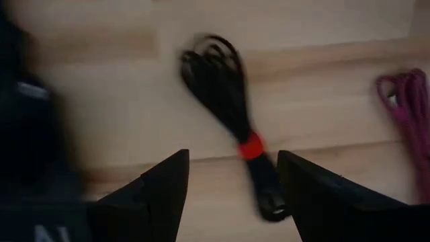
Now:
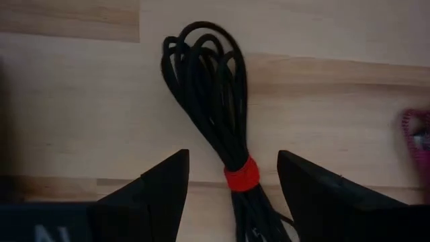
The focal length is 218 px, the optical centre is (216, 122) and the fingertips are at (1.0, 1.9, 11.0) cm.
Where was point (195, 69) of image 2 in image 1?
[205, 72]
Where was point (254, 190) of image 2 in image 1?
[260, 158]
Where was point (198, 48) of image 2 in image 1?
[205, 56]
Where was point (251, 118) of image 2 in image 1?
[254, 100]
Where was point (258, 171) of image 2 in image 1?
[261, 142]
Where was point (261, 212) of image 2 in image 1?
[268, 176]
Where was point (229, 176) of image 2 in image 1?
[241, 147]
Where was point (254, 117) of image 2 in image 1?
[257, 99]
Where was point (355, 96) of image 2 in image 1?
[335, 71]
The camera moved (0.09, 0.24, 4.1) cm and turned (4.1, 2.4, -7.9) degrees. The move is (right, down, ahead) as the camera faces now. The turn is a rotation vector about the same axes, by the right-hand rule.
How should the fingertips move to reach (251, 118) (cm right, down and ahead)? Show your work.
Same point in image 1: (254, 100)
Lens distortion: small
With the camera's turn undone = (254, 100) rotated by (-4.1, -2.4, 7.9) degrees = (246, 120)
Shift in x = 246 − 251 = -5 px, too small to triangulate
Depth by eye ≈ 15.4 cm
Right of the camera = (x − centre x) × depth ÷ focal length = (251 − 216) × 15.4 ÷ 218 = 2.5 cm
Down from the camera = (y − centre y) × depth ÷ focal length = (118 − 122) × 15.4 ÷ 218 = -0.3 cm
From the fingertips = (right, down, depth) − fingertips = (2.5, -0.3, 15.4) − (1.0, 1.9, 11.0) = (1.5, -2.2, 4.4) cm
Between the fingers? no
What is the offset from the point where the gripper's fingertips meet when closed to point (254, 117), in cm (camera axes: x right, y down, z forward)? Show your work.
Same point in image 1: (257, 99)
Lens distortion: small
With the camera's turn undone = (257, 99) rotated by (-4.1, -2.4, 7.9) degrees = (249, 120)
Shift in x = 249 − 254 = -5 px, too small to triangulate
Depth by eye ≈ 15.4 cm
Right of the camera = (x − centre x) × depth ÷ focal length = (254 − 216) × 15.4 ÷ 218 = 2.7 cm
Down from the camera = (y − centre y) × depth ÷ focal length = (117 − 122) × 15.4 ÷ 218 = -0.4 cm
From the fingertips = (right, down, depth) − fingertips = (2.7, -0.4, 15.4) − (1.0, 1.9, 11.0) = (1.7, -2.3, 4.4) cm
Between the fingers? no
